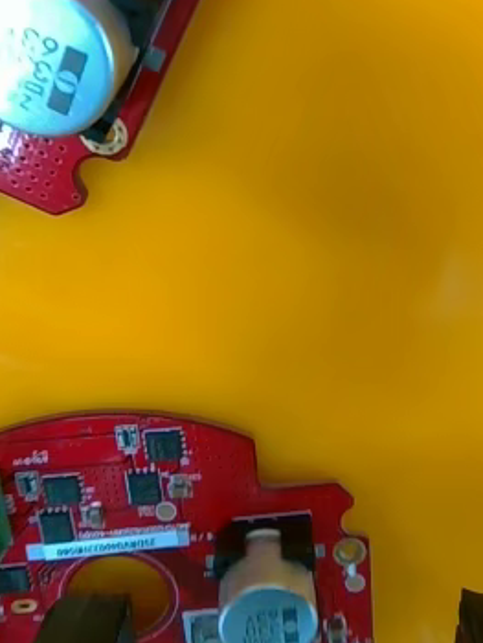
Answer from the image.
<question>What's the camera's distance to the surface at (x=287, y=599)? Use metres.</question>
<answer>That's 0.120 metres.</answer>
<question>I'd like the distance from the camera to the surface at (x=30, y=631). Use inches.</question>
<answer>I'd estimate 5.5 inches.</answer>
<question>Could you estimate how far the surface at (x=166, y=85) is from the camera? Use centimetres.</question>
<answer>Its depth is about 9.5 centimetres.</answer>
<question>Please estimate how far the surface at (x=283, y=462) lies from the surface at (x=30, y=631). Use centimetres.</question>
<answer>About 5.7 centimetres.</answer>
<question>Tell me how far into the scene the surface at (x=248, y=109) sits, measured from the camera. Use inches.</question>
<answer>3.8 inches.</answer>
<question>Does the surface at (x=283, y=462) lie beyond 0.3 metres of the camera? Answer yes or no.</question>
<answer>no</answer>
